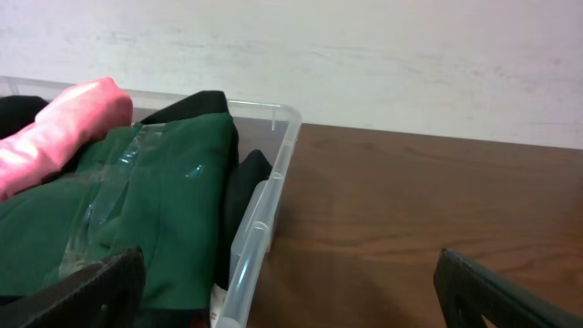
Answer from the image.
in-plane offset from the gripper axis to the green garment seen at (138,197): left 94 mm and down 25 mm
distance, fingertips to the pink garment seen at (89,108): 237 mm
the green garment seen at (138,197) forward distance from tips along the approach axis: 85 mm
